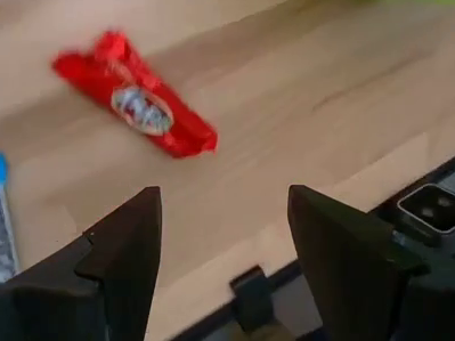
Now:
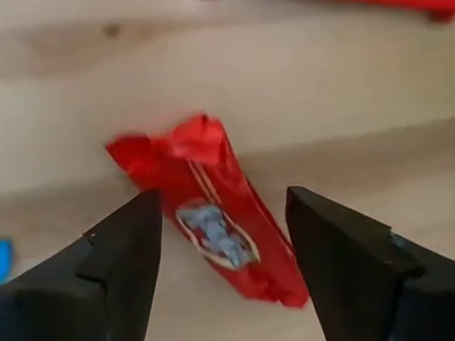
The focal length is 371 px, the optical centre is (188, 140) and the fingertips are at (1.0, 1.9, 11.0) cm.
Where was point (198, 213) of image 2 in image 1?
[125, 96]
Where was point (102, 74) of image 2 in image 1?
[36, 17]
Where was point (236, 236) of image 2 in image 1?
[154, 107]
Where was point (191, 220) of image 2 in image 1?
[122, 104]
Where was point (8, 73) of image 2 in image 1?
out of view
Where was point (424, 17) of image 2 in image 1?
out of view
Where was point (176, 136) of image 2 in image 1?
[97, 48]
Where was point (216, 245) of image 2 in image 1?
[143, 118]
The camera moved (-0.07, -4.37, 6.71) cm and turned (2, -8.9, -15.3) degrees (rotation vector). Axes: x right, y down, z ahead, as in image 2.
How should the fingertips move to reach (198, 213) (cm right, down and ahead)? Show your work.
Match in image 1: (125, 96)
Lens distortion: small
Without the rotation = (125, 96) rotated by (-2, 8.9, 15.3) degrees = (195, 102)
Parallax in y = 102 − 213 = -111 px
Pixels from centre = 102 − 140 = -38 px
Depth = (focal length × move down − pixels from centre × move ahead) / parallax = (371 × (-4.37) − (-38) × 6.71) / (-111) = (-1621.27 − (-254.98)) / (-111) = -1366.29 / (-111) = 12.3 cm
Right of the camera = (x − centre x) × depth / focal length = (198 − 188) × 12.3 / 371 = 0.3 cm
Down from the camera = (y − centre y) × depth / focal length = (213 − 140) × 12.3 / 371 = 2.4 cm
Offset = (right, down, depth) − fingertips = (0.3, 2.4, 12.3) − (1.0, 1.9, 11.0) = (-0.7, 0.5, 1.3) cm
Would closing now pinch that exact spot? maybe
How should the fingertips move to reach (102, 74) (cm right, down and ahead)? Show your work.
Match in image 1: (36, 17)
Lens distortion: small
Without the rotation = (36, 17) rotated by (-2, 8.9, 15.3) degrees = (134, 10)
Parallax in y = 10 − 74 = -64 px
Pixels from centre = 10 − 140 = -130 px
Depth = (focal length × move down − pixels from centre × move ahead) / parallax = (371 × (-4.37) − (-130) × 6.71) / (-64) = (-1621.27 − (-872.3)) / (-64) = -748.97 / (-64) = 11.7 cm
Right of the camera = (x − centre x) × depth / focal length = (102 − 188) × 11.7 / 371 = -2.7 cm
Down from the camera = (y − centre y) × depth / focal length = (74 − 140) × 11.7 / 371 = -2.1 cm
Offset = (right, down, depth) − fingertips = (-2.7, -2.1, 11.7) − (1.0, 1.9, 11.0) = (-3.7, -4.0, 0.7) cm
Would closing now pinch that exact spot? no
